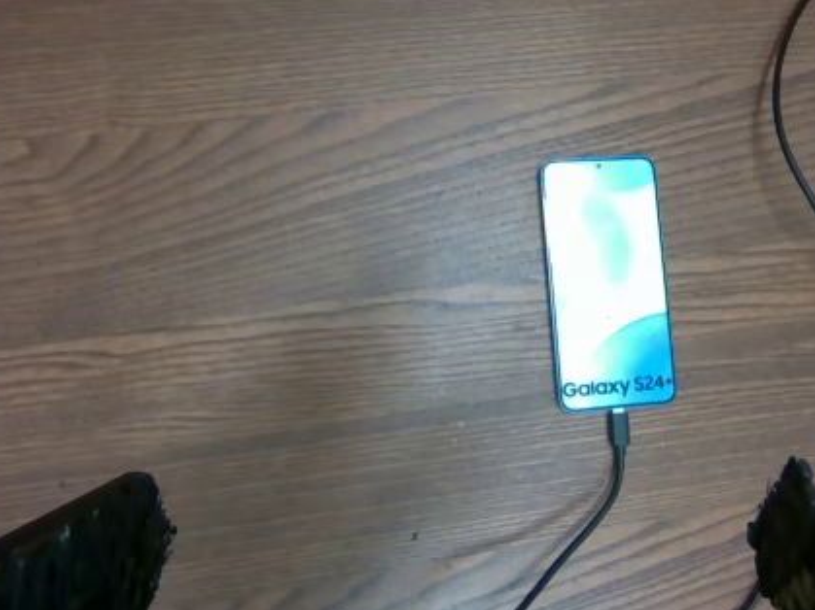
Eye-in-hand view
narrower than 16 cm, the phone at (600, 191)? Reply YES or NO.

YES.

